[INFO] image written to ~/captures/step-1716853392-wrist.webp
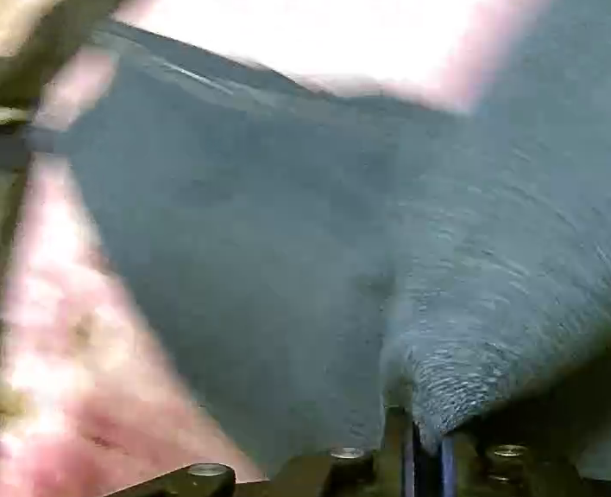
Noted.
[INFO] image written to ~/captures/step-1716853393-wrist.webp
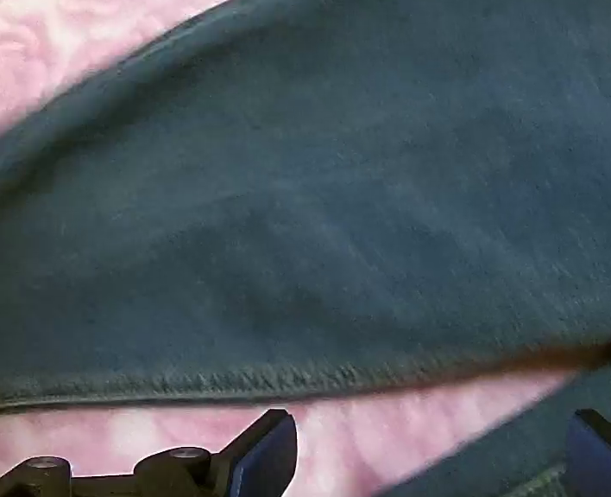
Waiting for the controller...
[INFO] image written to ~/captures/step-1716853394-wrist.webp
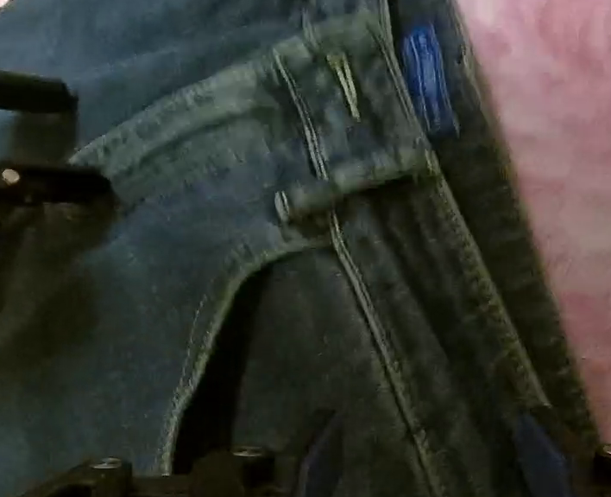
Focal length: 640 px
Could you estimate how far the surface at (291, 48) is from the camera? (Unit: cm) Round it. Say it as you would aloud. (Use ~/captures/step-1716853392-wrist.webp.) Thirty-eight centimetres
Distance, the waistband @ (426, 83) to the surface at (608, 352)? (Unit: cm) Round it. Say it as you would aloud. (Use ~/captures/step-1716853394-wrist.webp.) Eleven centimetres
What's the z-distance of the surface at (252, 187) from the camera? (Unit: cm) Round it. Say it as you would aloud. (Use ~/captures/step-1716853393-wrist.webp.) Twenty-eight centimetres
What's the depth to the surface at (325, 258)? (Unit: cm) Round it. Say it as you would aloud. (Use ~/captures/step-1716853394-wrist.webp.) Twenty centimetres
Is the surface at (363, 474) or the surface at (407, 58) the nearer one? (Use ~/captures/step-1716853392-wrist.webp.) The surface at (363, 474)
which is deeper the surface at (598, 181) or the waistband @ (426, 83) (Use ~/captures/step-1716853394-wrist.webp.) The waistband @ (426, 83)
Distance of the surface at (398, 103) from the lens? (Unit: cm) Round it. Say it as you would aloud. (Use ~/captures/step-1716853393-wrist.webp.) Twenty-eight centimetres
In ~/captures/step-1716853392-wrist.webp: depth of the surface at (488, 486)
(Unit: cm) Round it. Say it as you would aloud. Nine centimetres
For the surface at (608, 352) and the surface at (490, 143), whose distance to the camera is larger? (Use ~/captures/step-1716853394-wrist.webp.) The surface at (490, 143)
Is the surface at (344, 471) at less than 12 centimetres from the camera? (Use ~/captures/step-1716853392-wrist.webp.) Yes
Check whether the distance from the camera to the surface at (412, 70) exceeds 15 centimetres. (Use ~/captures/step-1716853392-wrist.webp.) Yes
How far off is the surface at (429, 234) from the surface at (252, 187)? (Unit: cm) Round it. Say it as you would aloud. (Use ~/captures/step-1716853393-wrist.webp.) Eight centimetres
